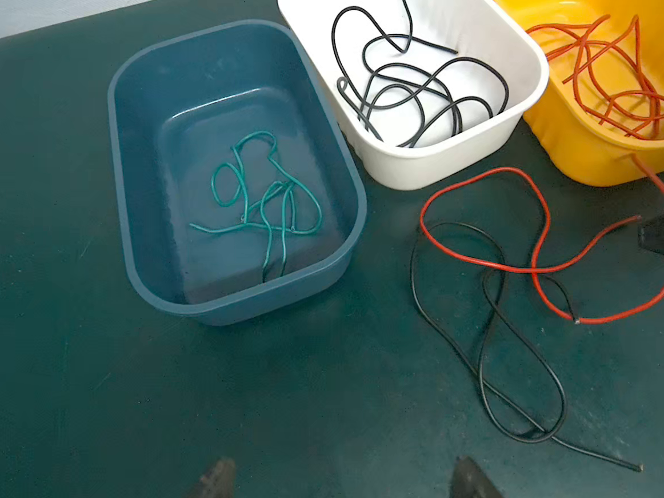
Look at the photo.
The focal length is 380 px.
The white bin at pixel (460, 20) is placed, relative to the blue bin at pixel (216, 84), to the right in this shot.
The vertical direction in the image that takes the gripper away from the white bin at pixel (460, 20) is down.
